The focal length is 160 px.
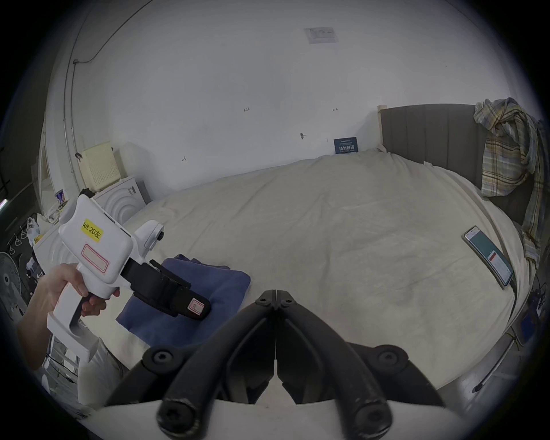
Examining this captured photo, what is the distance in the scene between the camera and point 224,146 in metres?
1.12

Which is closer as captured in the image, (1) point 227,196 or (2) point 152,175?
(1) point 227,196

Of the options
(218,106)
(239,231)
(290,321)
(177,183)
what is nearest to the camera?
(290,321)

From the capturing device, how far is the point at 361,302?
0.19 m

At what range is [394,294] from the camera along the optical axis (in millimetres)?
175

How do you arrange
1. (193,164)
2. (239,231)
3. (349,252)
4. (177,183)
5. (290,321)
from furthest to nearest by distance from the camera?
(177,183) → (193,164) → (239,231) → (349,252) → (290,321)

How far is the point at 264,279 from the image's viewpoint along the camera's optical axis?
0.27 metres

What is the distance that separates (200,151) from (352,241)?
1.28 m

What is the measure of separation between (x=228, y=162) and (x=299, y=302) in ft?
3.88

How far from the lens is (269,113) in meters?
0.97

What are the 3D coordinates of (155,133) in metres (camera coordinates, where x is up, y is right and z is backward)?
(0.783, -1.078, -1.072)

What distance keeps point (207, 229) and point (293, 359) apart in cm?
46.4

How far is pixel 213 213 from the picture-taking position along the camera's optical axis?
56.3 cm

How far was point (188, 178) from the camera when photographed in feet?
4.17

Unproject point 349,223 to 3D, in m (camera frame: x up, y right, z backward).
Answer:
(-0.008, 0.165, -0.337)

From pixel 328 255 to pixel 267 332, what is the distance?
227mm

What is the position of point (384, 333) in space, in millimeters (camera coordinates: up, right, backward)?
(-139, 134, -138)

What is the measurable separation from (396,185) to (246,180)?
72.7cm

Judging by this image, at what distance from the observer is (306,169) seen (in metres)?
0.79

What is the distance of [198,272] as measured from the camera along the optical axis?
25.7 centimetres

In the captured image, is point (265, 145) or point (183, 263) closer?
point (183, 263)

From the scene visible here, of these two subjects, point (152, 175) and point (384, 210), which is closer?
point (384, 210)

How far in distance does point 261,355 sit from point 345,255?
240 mm
